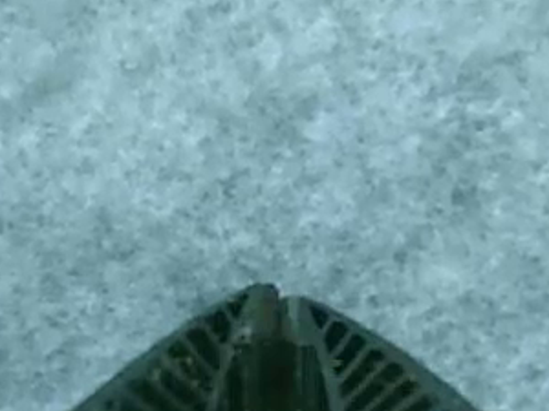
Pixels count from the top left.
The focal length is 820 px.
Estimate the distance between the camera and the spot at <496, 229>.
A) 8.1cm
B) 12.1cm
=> B
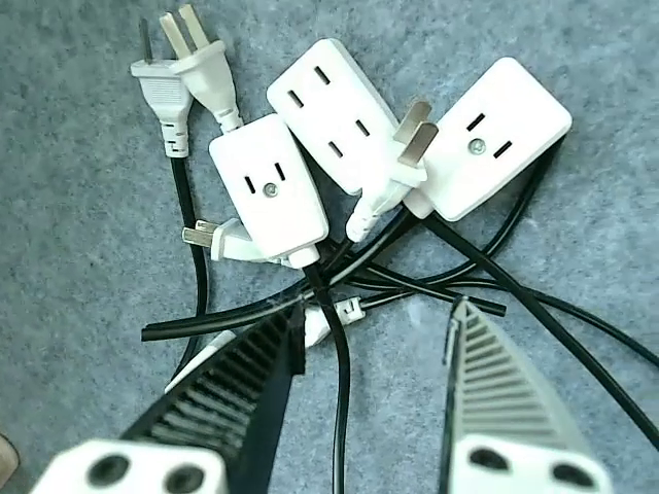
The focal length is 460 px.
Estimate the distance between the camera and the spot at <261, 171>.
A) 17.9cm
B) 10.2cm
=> A
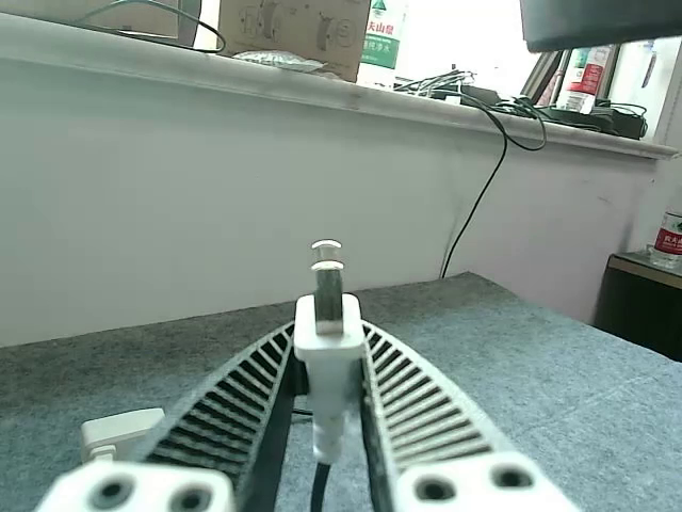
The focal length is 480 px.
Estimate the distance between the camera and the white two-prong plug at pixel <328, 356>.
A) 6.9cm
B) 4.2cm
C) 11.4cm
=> C
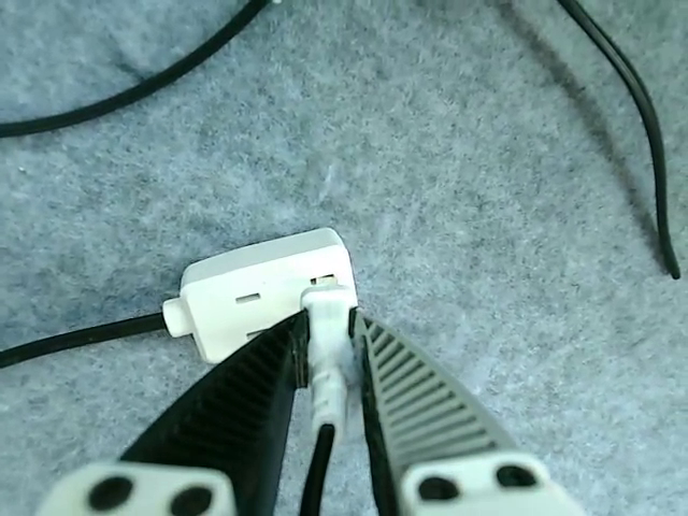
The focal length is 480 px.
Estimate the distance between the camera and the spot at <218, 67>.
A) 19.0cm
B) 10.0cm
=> B
